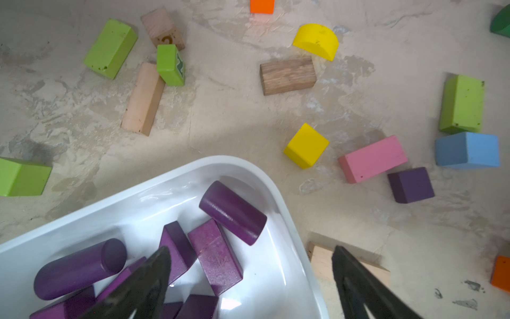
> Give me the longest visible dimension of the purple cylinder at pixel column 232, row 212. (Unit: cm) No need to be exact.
Roughly 6 cm
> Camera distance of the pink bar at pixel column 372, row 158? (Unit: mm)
Roughly 189 mm
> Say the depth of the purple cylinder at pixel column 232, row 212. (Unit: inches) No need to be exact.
Roughly 7 in
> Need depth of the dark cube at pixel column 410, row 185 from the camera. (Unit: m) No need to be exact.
Roughly 0.18 m
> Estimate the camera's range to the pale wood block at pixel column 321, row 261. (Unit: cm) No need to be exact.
Roughly 17 cm
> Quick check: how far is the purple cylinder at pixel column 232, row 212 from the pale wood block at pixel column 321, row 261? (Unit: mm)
Roughly 97 mm
